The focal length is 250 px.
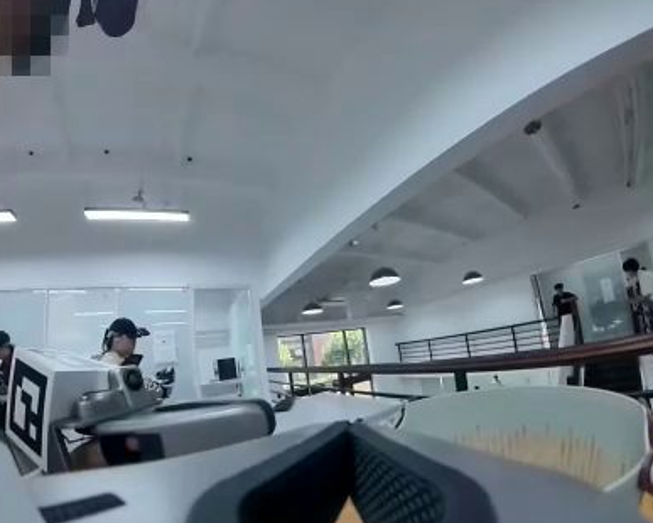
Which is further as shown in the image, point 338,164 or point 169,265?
point 169,265

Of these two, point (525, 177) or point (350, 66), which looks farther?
point (525, 177)

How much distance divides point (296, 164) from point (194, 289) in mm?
2289

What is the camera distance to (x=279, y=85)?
2.36 metres

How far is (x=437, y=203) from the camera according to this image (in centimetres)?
450.6

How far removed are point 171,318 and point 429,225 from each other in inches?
192.71

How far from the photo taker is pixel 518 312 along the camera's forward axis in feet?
15.81

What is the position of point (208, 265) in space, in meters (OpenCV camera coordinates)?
(-1.808, 0.032, 3.823)

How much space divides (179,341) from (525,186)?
6.36 m

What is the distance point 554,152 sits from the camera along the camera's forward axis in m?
2.94

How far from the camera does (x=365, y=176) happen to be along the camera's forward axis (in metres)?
1.99

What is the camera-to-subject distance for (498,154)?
10.697 ft

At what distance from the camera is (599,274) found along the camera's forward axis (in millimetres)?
3703

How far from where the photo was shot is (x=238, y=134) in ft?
9.37

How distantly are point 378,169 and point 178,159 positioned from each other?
2.56 meters

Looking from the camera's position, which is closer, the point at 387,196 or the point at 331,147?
the point at 387,196

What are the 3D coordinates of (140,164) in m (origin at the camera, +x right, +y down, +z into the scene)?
(-2.334, -1.268, 2.883)
